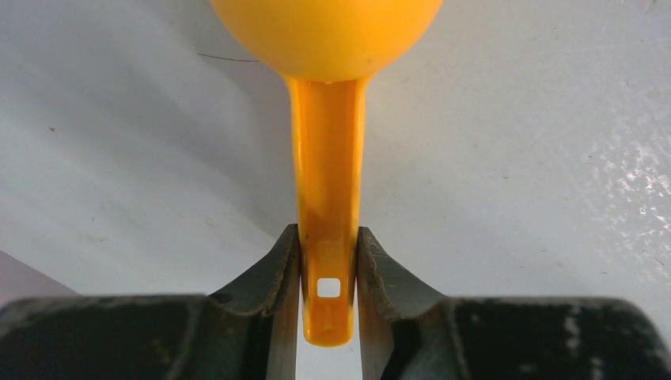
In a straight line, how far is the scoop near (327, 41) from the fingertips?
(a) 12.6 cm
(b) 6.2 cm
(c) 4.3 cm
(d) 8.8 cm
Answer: (d)
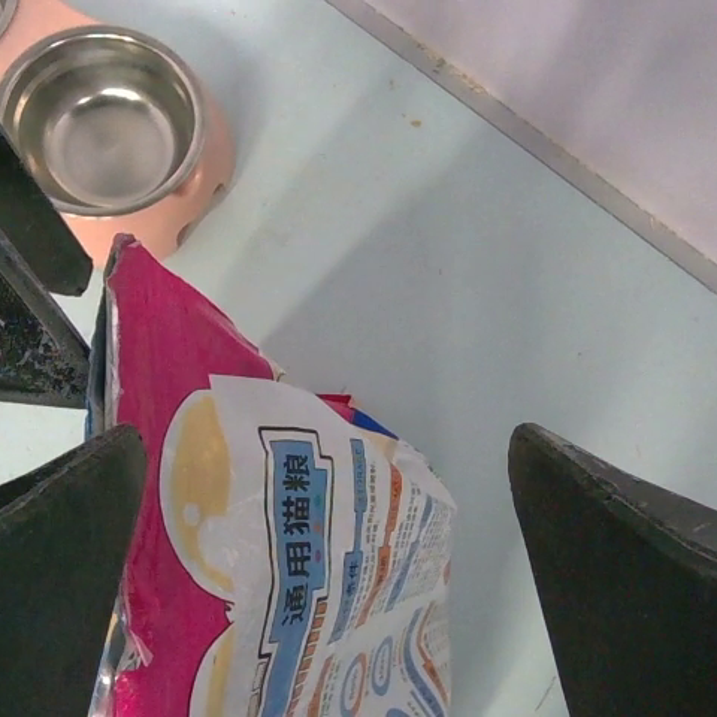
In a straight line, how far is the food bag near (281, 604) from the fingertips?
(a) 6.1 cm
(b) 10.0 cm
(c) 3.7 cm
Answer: (a)
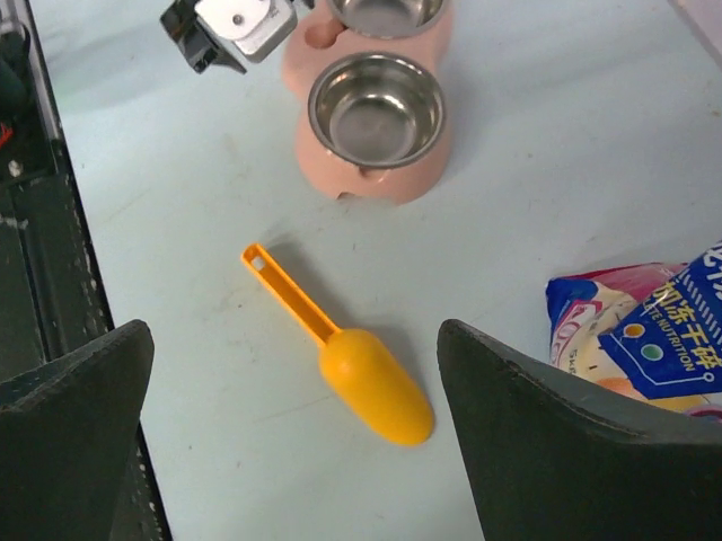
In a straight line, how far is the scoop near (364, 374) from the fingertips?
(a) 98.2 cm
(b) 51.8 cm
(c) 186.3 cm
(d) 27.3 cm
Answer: (d)
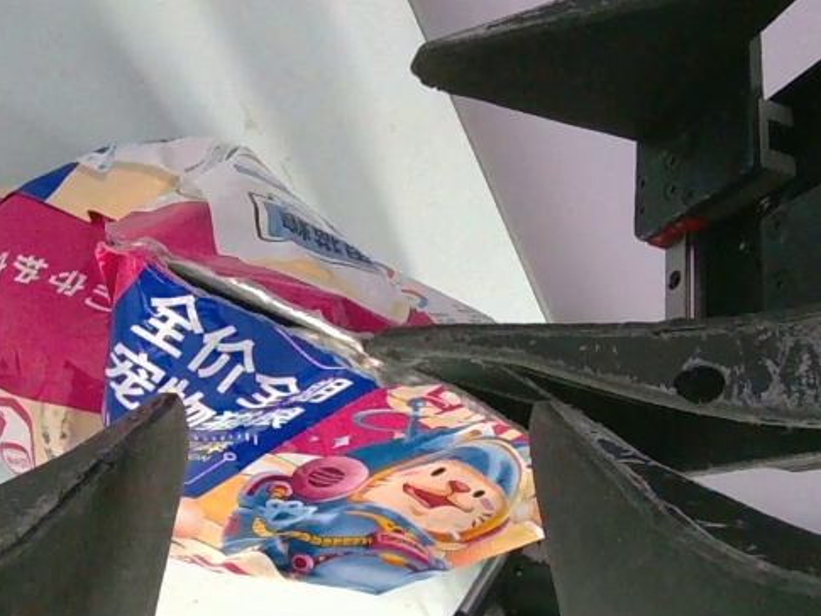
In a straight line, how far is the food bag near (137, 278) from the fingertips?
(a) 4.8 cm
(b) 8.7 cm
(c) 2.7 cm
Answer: (b)
